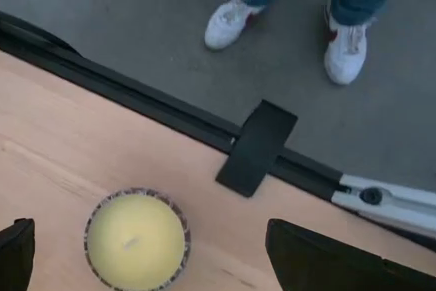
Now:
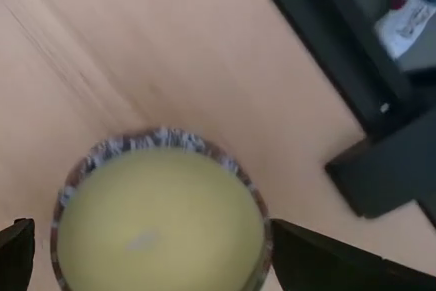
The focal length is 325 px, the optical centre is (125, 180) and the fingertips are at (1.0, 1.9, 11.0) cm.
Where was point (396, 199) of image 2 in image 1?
[257, 179]
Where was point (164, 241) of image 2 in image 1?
[136, 242]
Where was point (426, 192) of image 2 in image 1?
[269, 168]
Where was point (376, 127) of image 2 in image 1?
[232, 150]
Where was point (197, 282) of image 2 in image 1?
[158, 257]
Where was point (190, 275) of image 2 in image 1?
[154, 255]
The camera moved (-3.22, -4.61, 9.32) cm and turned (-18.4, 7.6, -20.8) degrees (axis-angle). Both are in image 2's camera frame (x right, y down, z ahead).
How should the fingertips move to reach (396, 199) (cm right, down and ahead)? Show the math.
In image 1: (257, 179)
Lens distortion: small
Without the rotation = (257, 179) rotated by (18.4, -7.6, 20.8) degrees = (223, 116)
Shift in x = 223 - 396 = -173 px
Pixels from centre = 223 - 125 = 98 px
Depth = (focal length * move right - pixels from centre * move ahead) / shift = (325 * (-3.22) - 98 * 9.32) / (-173) = (-1046.5 - 913.36) / (-173) = -1959.86 / (-173) = 11.3 cm
Right of the camera ~ 9.6 cm
Down from the camera ~ 0.7 cm
From the fingertips = (right, down, depth) - fingertips = (9.6, 0.7, 11.3) - (1.0, 1.9, 11.0) = (8.6, -1.2, 0.3) cm
Between the fingers? no
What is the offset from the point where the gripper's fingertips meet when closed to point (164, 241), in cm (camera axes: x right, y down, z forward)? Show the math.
In image 1: (136, 242)
Lens distortion: small
Without the rotation = (136, 242) rotated by (18.4, -7.6, 20.8) degrees = (90, 131)
Shift in y = 131 - 241 = -110 px
Pixels from centre = 131 - 180 = -49 px
Depth = (focal length * move down - pixels from centre * move ahead) / shift = (325 * (-4.61) - (-49) * 9.32) / (-110) = (-1498.25 - (-456.68)) / (-110) = -1041.57 / (-110) = 9.5 cm
Right of the camera = (x - centre x) * depth / focal length = (164 - 125) * 9.5 / 325 = 1.1 cm
Down from the camera = (y - centre y) * depth / focal length = (241 - 180) * 9.5 / 325 = 1.8 cm
From the fingertips = (right, down, depth) - fingertips = (1.1, 1.8, 9.5) - (1.0, 1.9, 11.0) = (0.1, -0.1, -1.5) cm
Between the fingers? yes
